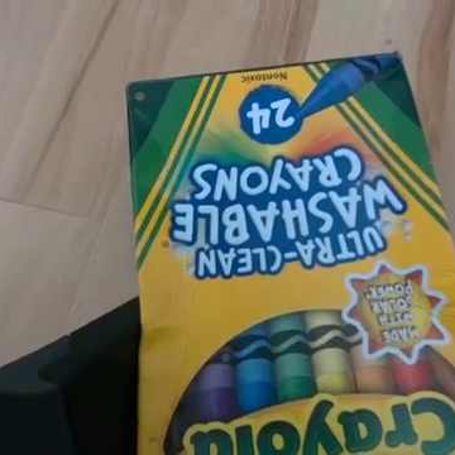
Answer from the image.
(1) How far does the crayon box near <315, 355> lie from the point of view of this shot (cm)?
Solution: 8.2
